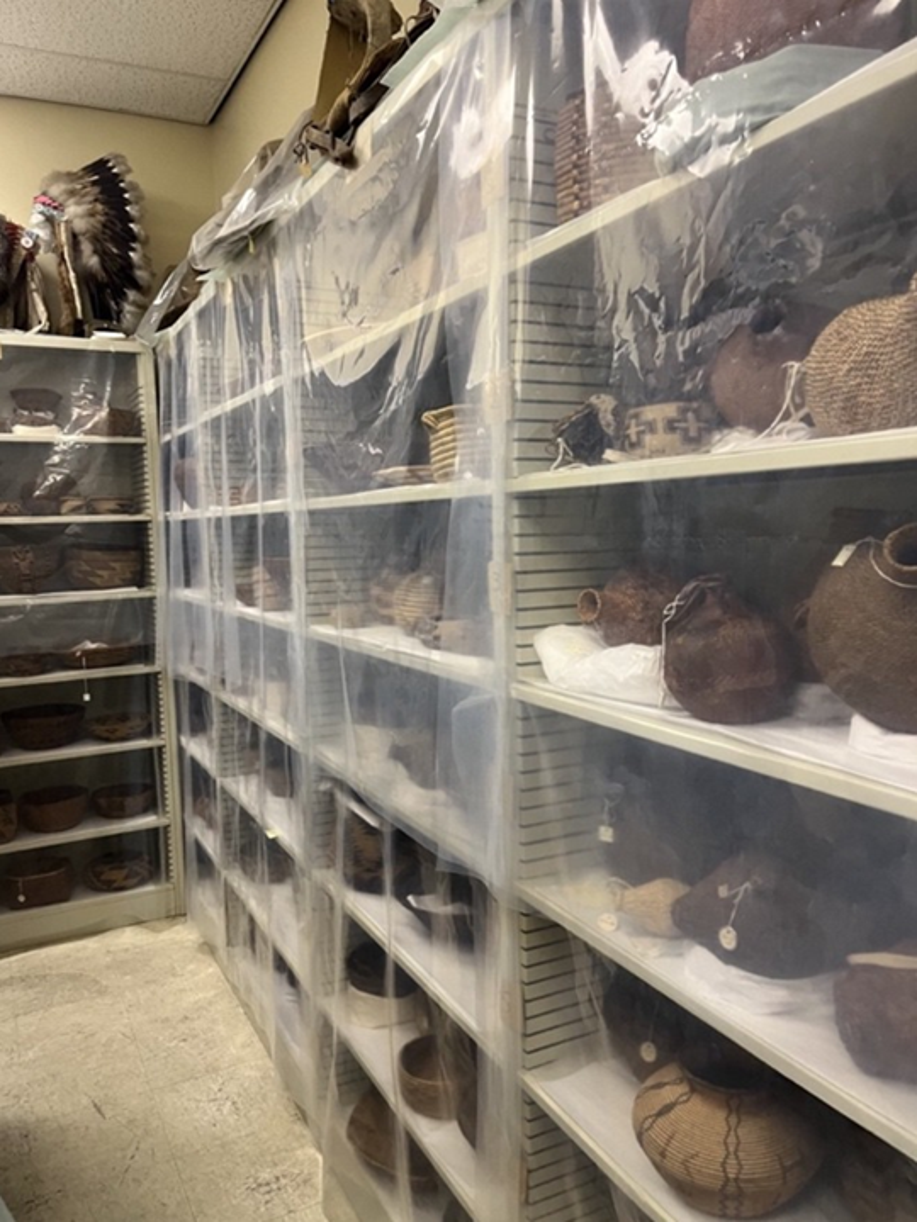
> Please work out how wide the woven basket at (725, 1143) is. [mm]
About 322mm
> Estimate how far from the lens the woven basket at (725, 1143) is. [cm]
About 206.1cm
